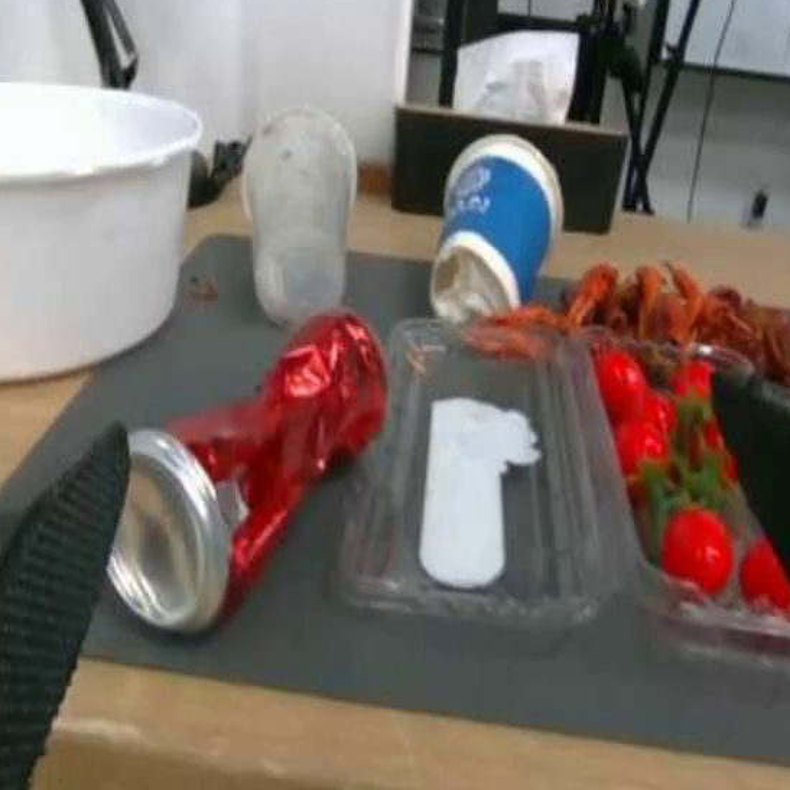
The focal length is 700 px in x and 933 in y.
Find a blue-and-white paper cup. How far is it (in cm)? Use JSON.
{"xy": [503, 201], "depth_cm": 48.3}
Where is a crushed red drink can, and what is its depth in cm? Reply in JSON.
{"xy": [220, 478], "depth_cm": 25.1}
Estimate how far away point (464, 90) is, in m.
0.736
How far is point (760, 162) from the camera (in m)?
2.653
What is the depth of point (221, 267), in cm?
54.6
